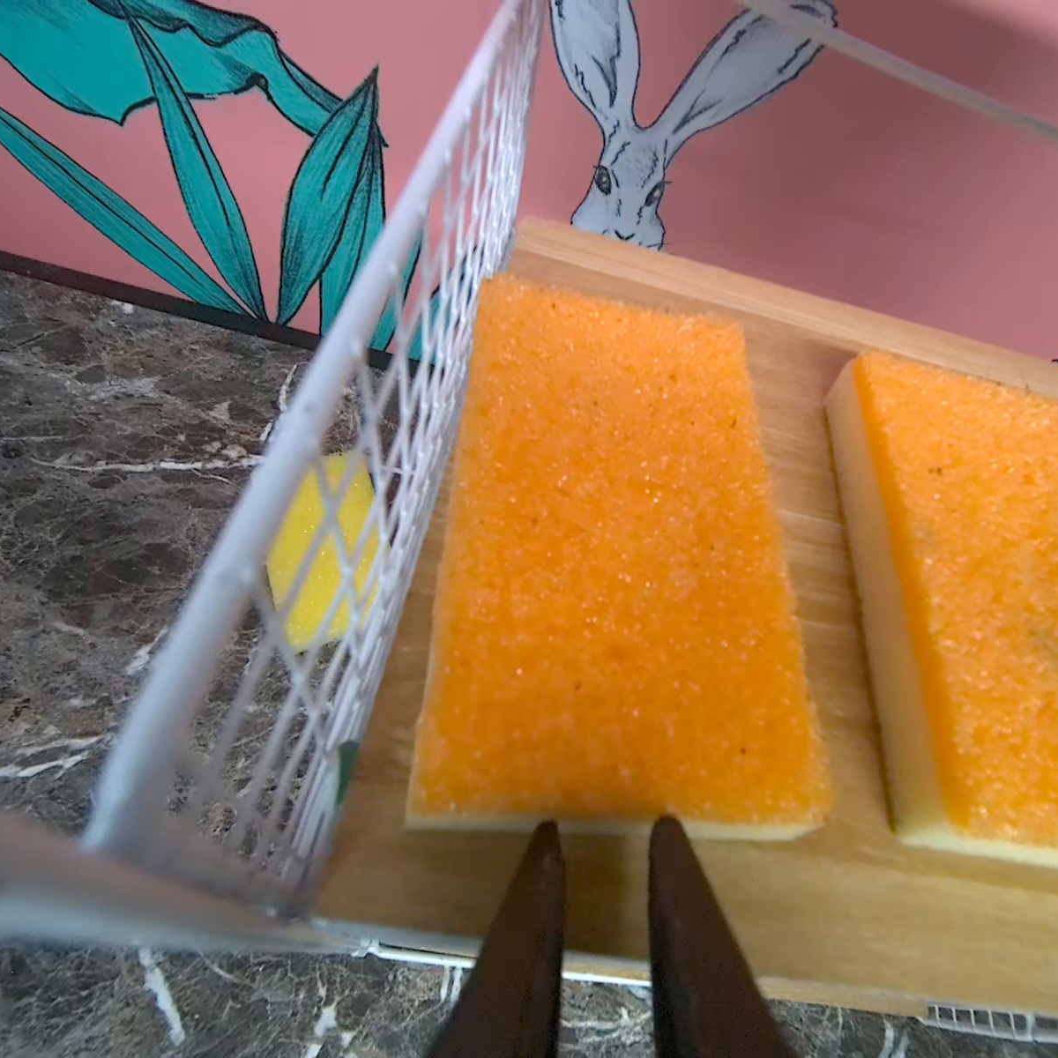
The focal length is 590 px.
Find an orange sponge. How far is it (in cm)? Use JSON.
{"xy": [614, 696], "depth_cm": 10.0}
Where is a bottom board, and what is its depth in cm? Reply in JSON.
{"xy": [868, 923], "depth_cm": 10.7}
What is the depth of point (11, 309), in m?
0.416
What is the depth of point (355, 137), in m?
0.377
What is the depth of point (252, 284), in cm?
46.6
